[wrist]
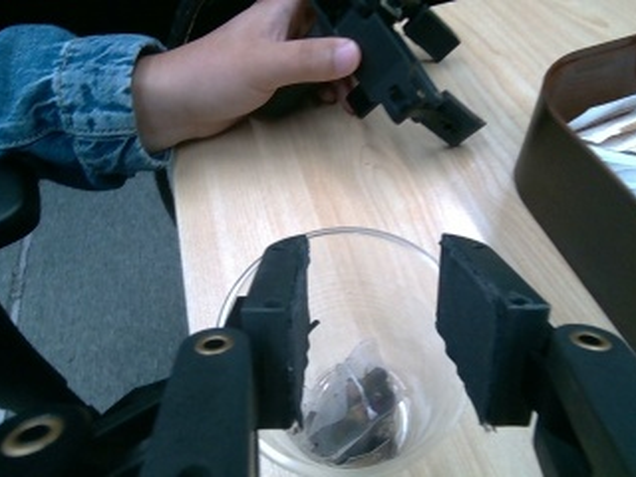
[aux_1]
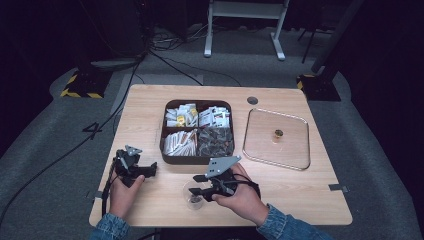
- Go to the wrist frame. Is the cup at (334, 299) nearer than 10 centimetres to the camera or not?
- no
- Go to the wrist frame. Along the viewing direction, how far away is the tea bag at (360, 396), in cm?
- 19.0 centimetres
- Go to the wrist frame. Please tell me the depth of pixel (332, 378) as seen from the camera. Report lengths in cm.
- 19.8 centimetres
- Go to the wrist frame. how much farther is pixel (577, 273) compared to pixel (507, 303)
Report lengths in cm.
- 14.0 centimetres
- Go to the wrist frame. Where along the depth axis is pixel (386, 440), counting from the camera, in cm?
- 17.9 centimetres
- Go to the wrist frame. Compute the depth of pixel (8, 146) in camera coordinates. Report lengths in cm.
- 25.6 centimetres
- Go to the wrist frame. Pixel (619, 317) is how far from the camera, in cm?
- 19.1 centimetres
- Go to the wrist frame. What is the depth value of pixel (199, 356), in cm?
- 6.6 centimetres
